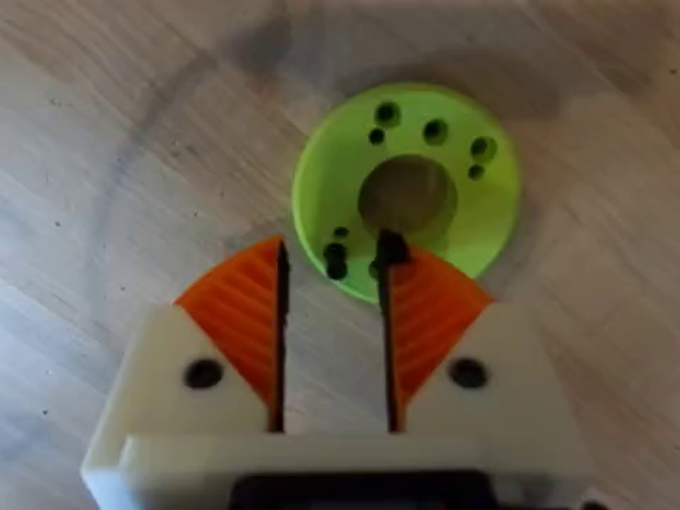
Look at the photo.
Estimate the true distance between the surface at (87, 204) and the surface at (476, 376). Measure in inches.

About 6.7 inches

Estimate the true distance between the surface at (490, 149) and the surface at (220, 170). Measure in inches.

About 4.2 inches

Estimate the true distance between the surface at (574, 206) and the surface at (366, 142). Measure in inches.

About 3.8 inches

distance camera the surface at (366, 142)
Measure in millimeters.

About 192 millimeters

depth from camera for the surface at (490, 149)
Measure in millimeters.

About 197 millimeters

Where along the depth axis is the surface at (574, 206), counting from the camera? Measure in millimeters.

About 223 millimeters

